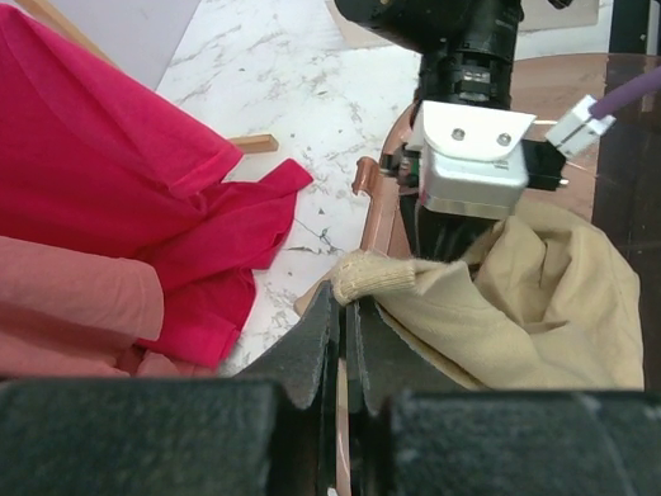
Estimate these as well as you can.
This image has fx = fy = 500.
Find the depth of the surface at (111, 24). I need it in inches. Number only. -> 30.8
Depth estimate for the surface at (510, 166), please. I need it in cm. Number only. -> 20.3
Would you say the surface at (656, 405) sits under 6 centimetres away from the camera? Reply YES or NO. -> YES
